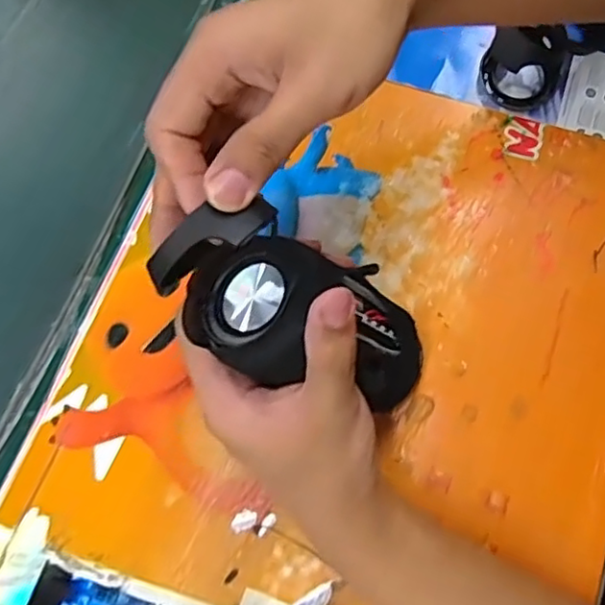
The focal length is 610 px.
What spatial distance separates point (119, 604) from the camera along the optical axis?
44.3 centimetres

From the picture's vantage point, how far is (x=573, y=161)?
414 mm

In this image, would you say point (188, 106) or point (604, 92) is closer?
point (188, 106)

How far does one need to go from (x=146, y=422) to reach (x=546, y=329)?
27.2 cm

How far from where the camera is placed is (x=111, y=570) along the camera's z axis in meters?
0.44

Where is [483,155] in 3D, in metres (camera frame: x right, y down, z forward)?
(0.137, -0.112, 0.430)

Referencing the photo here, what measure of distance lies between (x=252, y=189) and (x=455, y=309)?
0.660 feet

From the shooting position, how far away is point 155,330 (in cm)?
46.3

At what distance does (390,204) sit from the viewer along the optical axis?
43.9 centimetres

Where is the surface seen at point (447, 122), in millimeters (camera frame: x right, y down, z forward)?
(111, -139, 440)

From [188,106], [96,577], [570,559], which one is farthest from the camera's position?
[96,577]

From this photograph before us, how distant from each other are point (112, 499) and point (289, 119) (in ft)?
0.95

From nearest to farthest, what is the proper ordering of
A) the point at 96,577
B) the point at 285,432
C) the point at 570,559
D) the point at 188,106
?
the point at 188,106 < the point at 285,432 < the point at 570,559 < the point at 96,577

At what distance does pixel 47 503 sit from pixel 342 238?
0.800 ft

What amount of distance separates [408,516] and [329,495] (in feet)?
0.17

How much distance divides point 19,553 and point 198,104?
0.32 m

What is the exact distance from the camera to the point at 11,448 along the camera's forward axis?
0.47 metres

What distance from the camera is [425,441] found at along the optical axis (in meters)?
0.41

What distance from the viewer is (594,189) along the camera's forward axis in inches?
16.06

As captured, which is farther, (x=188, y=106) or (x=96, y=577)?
(x=96, y=577)

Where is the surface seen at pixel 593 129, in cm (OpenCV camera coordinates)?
(22.2, -13.1, 41.3)

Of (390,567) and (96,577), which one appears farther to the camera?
(96,577)

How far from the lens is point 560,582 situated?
382 millimetres
